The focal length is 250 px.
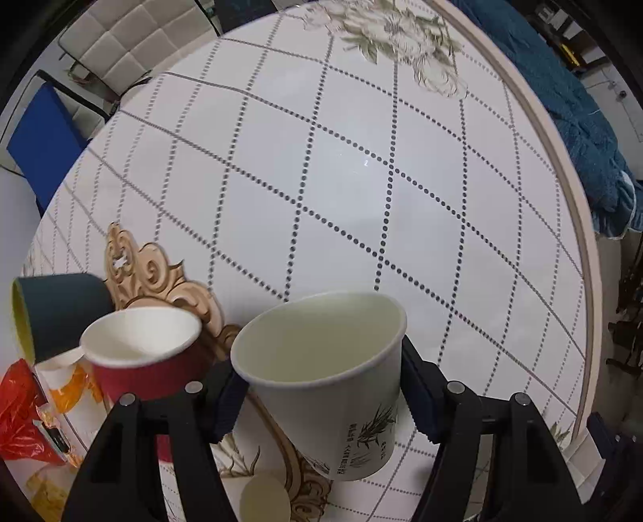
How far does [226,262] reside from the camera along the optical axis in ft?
0.528

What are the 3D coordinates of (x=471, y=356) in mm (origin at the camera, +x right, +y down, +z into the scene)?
(113, 64, 156)

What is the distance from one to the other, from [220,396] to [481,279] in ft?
0.569

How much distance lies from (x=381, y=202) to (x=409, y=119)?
71mm

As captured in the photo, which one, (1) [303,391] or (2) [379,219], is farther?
(2) [379,219]

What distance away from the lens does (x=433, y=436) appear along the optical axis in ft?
0.200

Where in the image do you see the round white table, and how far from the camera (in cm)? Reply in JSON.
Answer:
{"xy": [362, 181], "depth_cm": 15.2}

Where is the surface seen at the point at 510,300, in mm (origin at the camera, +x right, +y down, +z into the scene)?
(145, 21, 151)

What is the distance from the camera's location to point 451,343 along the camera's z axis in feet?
0.513

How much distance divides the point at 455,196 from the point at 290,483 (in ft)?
0.938

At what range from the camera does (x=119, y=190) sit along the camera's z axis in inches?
6.38

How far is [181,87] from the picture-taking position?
152 millimetres

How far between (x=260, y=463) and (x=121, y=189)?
0.285 m

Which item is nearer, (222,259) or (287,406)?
(287,406)

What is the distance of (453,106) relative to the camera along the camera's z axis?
142 millimetres

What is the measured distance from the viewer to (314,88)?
0.485 ft

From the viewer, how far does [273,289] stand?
0.160 meters
